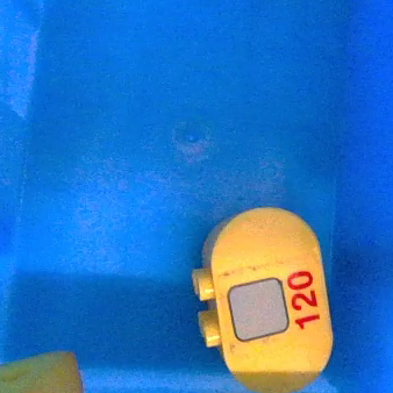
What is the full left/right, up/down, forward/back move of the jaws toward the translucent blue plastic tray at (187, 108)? The move is 2.6 cm to the left, 2.7 cm up and 11.2 cm forward.
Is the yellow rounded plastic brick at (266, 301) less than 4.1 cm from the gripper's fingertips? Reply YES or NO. NO.
